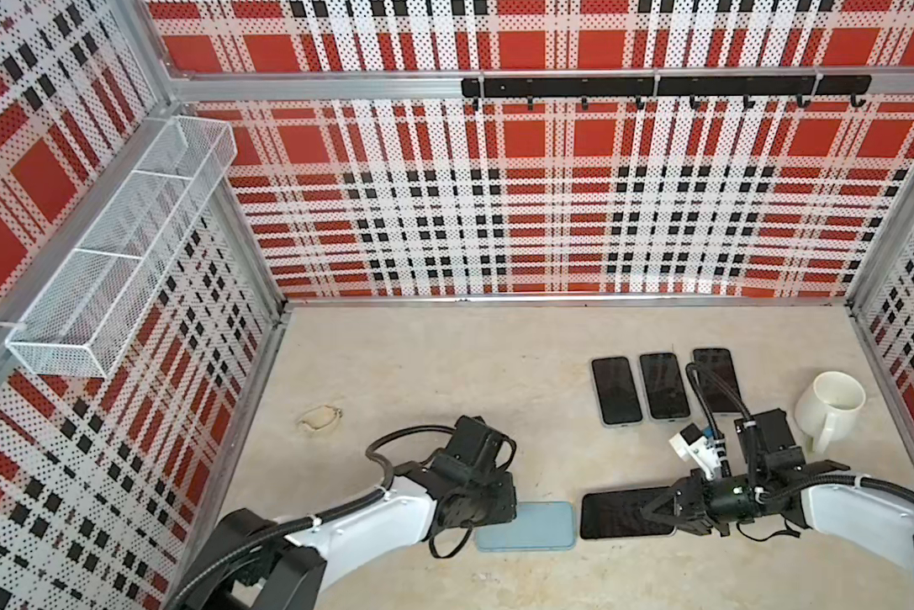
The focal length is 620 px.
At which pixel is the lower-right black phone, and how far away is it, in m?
(667, 398), 1.067 m
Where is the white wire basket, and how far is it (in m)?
(86, 307), 0.708 m
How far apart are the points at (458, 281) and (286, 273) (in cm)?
34.0
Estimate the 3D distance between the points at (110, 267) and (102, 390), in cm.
16.5
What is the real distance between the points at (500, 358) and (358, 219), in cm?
36.4
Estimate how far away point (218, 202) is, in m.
1.045
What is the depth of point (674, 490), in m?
0.825
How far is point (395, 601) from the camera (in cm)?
86.9
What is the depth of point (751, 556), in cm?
90.3
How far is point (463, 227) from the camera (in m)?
1.157
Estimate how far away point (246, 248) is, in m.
1.130
